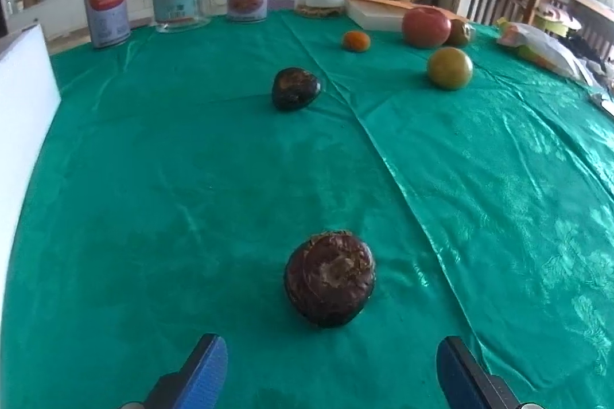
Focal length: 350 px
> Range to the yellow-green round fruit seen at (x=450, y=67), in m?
0.319m.
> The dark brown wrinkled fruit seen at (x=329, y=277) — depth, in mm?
156mm.
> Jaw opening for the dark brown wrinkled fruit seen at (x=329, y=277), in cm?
4.4cm.
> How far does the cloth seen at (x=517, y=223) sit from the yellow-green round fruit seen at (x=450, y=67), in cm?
19.5cm.
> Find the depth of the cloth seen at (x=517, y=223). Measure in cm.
22.3cm.
